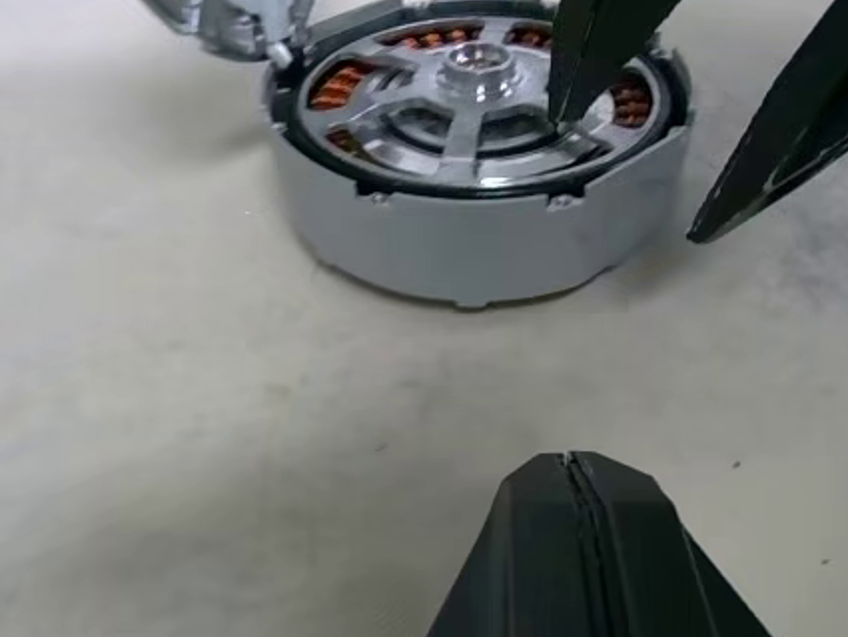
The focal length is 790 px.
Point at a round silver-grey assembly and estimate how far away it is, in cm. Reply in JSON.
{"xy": [431, 180], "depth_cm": 15.4}
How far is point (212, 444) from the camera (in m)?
0.14
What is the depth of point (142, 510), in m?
0.13
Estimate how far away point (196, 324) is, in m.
0.16
